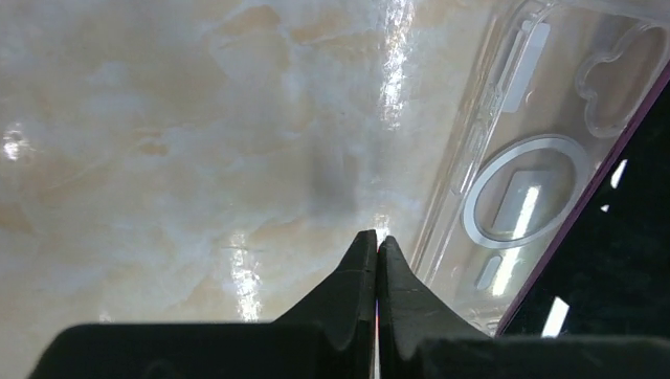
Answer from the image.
Camera distance of the surface at (666, 44), in inches? Digits only.
Answer:
5.9
Which of the surface at (441, 251) and the surface at (340, 75) is at the greater distance from the camera?
Answer:
surface at (441, 251)
how much further is the surface at (318, 244) than the surface at (2, 109) from the cam
Measure in inches. Digits only.
Answer:
2.0
